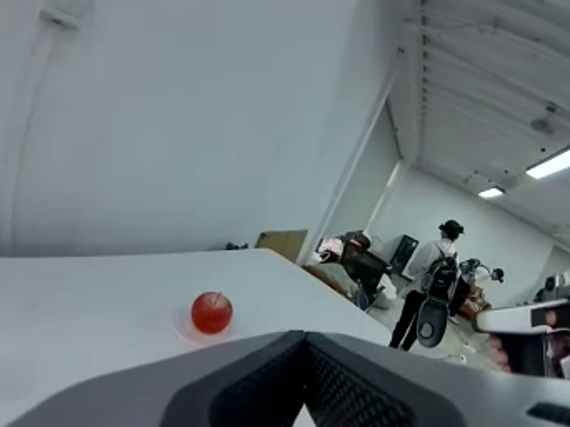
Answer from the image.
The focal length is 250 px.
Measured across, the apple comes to 77 mm.
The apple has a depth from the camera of 429 mm.
